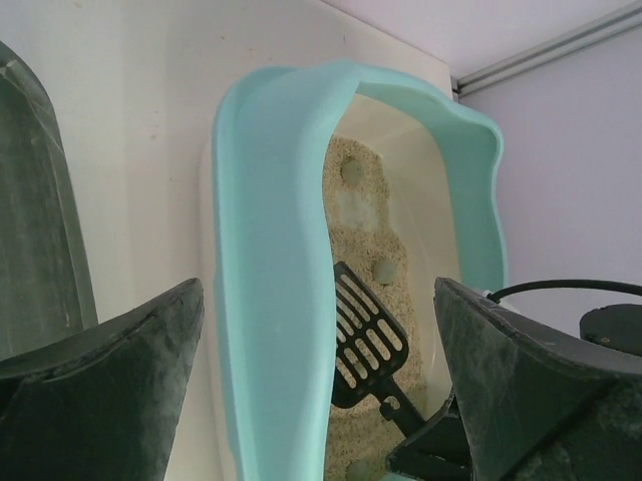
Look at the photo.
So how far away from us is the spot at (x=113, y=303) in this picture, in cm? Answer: Depth: 30.3 cm.
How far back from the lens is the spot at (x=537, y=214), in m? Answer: About 0.701 m from the camera.
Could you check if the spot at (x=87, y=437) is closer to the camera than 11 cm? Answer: Yes
